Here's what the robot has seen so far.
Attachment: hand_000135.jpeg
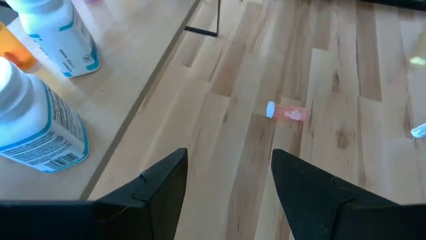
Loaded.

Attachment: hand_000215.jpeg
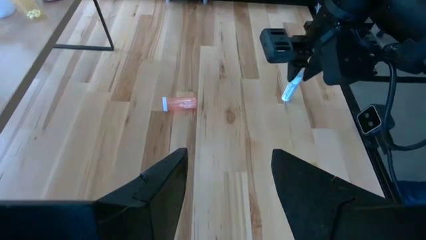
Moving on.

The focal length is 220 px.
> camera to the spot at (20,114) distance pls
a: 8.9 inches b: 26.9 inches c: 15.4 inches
c
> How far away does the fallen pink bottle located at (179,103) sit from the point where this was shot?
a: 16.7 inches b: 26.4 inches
a
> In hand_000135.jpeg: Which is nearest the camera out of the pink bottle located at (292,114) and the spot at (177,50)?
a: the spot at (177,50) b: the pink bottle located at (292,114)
b
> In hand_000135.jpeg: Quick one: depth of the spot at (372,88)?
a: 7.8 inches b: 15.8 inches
b
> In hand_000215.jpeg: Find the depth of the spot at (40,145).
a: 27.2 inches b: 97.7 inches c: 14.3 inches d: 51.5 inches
c
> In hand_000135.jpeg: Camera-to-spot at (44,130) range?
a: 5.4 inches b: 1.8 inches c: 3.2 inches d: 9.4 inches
a
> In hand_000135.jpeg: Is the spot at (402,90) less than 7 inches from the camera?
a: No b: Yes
a
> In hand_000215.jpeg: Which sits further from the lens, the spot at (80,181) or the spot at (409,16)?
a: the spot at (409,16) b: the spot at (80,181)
b
